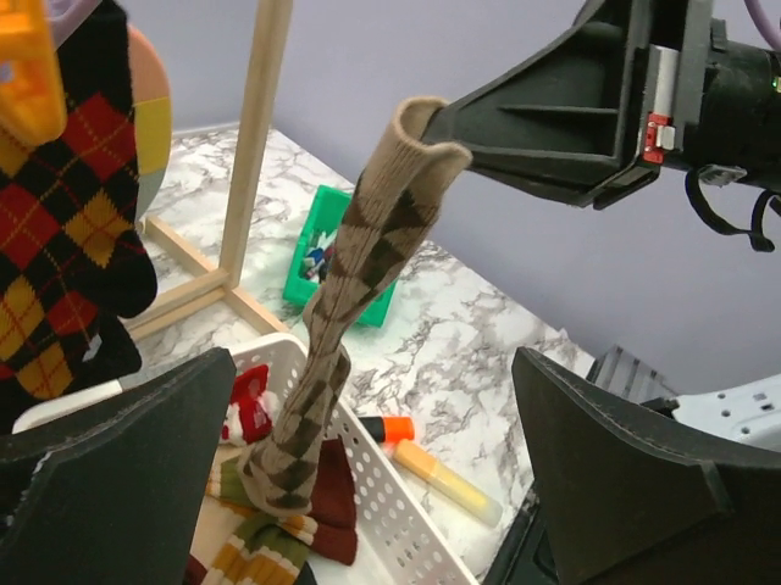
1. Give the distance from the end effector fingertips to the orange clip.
4.1 in
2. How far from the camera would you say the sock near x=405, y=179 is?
6.8 in
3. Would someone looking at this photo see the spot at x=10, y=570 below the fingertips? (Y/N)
Y
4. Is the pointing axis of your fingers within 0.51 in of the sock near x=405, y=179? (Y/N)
N
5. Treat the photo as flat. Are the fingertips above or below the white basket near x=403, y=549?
Above
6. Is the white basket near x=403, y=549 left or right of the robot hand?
Right
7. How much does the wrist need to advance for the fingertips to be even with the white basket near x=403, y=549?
0.3 in
